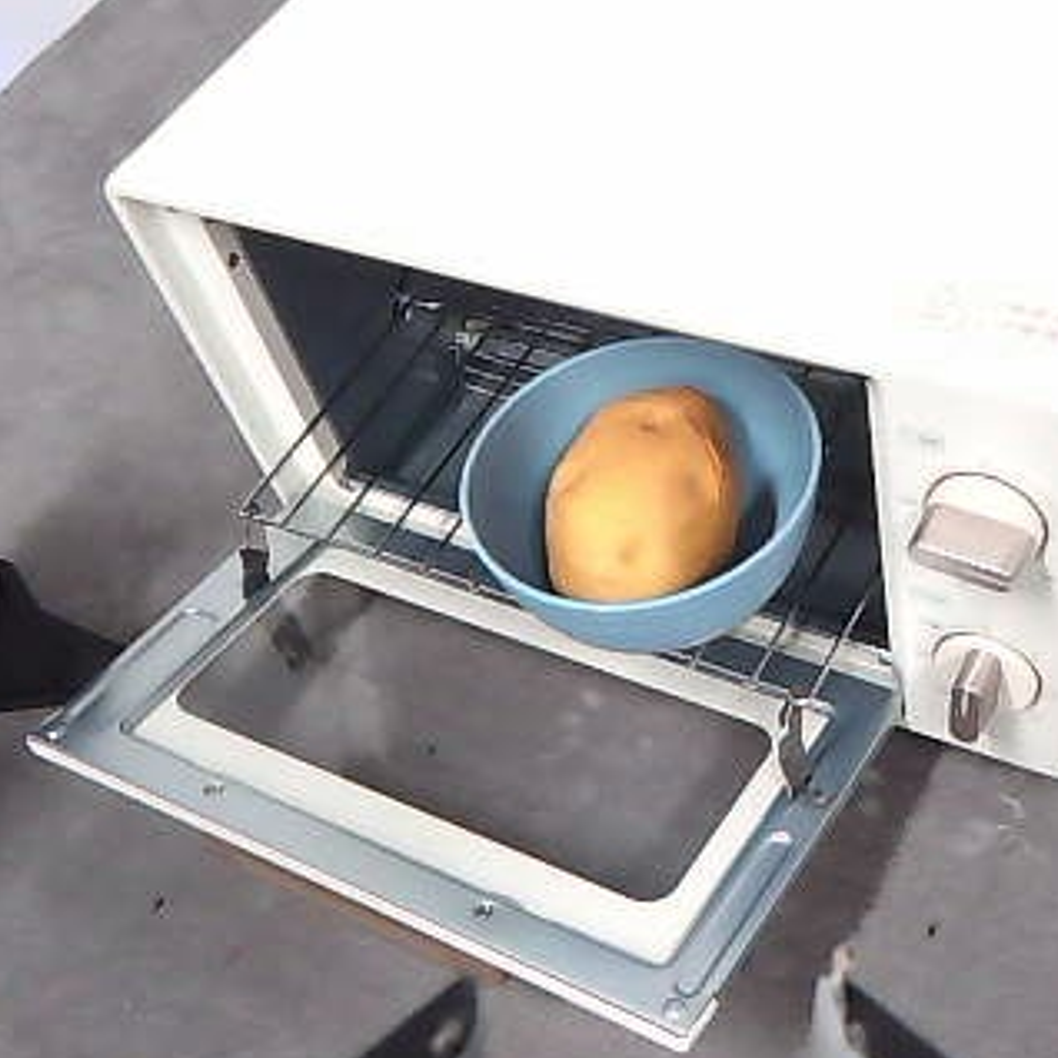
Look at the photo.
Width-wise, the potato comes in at 6.4 cm.
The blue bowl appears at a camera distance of 51.4 cm.
